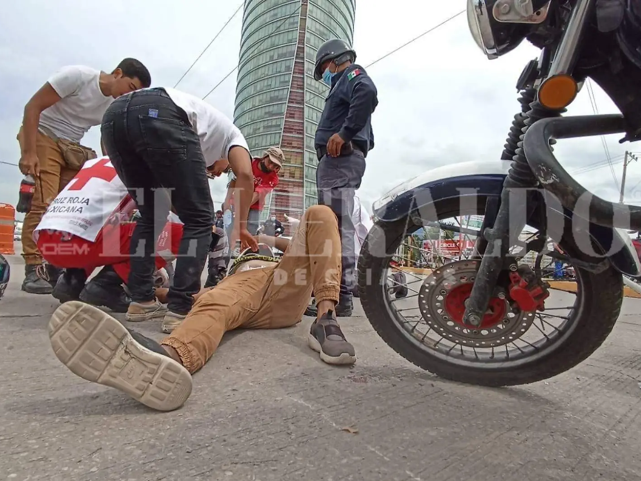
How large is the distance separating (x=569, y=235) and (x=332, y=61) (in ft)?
8.46

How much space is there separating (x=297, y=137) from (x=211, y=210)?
40164 millimetres

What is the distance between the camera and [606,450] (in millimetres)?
1126

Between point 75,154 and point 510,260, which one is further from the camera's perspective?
point 75,154

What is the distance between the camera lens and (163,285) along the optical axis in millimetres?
3002

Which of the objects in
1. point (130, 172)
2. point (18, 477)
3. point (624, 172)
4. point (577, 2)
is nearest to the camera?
point (18, 477)

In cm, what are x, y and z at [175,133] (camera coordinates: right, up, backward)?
(-73, 54, -205)

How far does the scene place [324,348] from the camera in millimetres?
1710

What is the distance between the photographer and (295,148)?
4096cm

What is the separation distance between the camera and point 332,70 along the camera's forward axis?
3.43 metres

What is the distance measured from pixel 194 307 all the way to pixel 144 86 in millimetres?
1662

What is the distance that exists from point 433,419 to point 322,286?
80cm

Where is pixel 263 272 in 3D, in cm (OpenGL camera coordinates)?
(-29, -16, -205)

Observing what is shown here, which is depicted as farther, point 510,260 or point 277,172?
point 277,172

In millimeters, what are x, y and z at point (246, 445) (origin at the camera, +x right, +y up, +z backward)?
(-178, -487, -979)

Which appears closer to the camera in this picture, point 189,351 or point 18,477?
point 18,477

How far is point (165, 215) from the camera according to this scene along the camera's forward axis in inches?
90.1

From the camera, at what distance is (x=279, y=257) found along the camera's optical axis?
230 cm

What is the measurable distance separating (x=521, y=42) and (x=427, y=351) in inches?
45.1

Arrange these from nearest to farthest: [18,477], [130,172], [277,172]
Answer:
[18,477], [130,172], [277,172]

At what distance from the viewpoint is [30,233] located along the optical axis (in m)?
3.02

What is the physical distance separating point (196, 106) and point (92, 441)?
1.78 m

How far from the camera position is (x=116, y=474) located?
2.69ft
